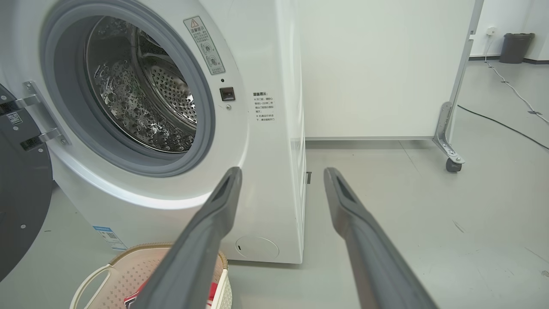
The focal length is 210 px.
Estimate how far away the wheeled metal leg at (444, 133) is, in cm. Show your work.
Real size ≈ 23.9 cm
Endpoints: (440, 110), (452, 171)
Size in the image = √((452 - 440)² + (171 - 110)²) = 62 px
Depth = focal length × real size / size in the image = 210 × 23.9 / 62 = 81.0 cm
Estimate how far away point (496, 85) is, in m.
1.550
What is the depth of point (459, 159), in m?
0.756
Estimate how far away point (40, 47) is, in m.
0.325
